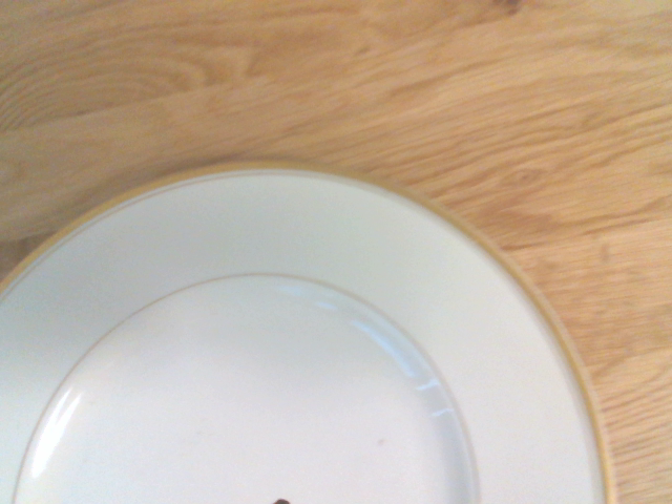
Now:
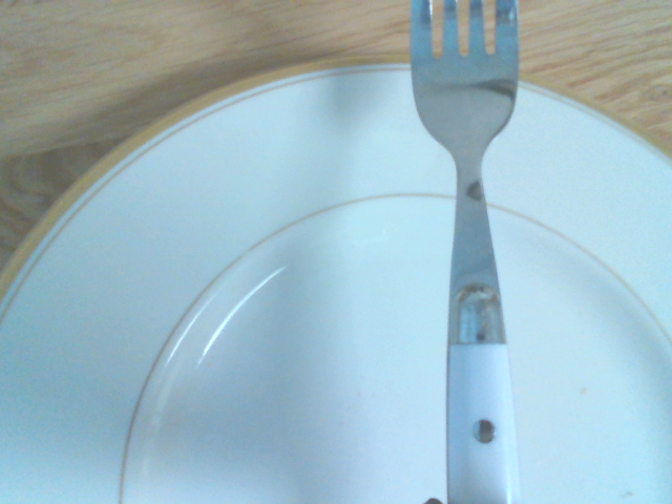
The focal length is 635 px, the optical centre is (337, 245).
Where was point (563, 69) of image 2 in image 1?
[431, 159]
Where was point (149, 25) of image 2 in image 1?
[103, 140]
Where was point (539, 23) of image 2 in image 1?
[415, 120]
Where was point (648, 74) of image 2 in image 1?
[514, 159]
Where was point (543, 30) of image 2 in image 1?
[418, 126]
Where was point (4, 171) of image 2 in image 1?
out of view
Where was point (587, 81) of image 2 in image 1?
[453, 169]
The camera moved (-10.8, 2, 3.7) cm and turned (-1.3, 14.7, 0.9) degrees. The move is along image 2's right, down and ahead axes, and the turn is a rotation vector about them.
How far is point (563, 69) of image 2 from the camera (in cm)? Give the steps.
Same point in image 1: (431, 159)
Lens distortion: small
Without the rotation = (431, 159) rotated by (1.3, -14.7, -0.9) degrees = (266, 144)
Parallax in x = 266 - 563 = -297 px
Pixels from centre = 266 - 337 = -71 px
Depth = (focal length * move right - pixels from centre * move ahead) / parallax = (635 * (-10.8) - (-71) * 3.7) / (-297) = (-6858 - (-262.7)) / (-297) = -6595.3 / (-297) = 22.2 cm
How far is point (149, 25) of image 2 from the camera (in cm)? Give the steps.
Same point in image 1: (103, 140)
Lens distortion: small
Without the rotation = (103, 140) rotated by (1.3, -14.7, -0.9) degrees = (-110, 114)
Parallax in x = -110 - 149 = -259 px
Pixels from centre = -110 - 337 = -447 px
Depth = (focal length * move right - pixels from centre * move ahead) / parallax = (635 * (-10.8) - (-447) * 3.7) / (-259) = (-6858 - (-1653.9)) / (-259) = -5204.1 / (-259) = 20.1 cm
